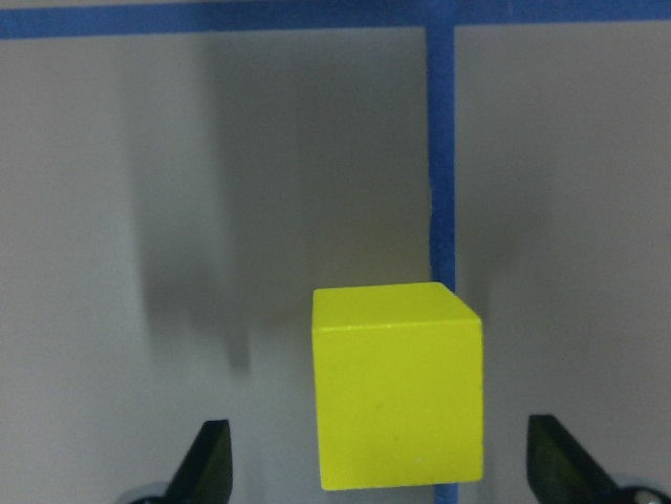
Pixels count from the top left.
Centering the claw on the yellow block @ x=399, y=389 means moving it 6 mm to the right and 20 mm up.
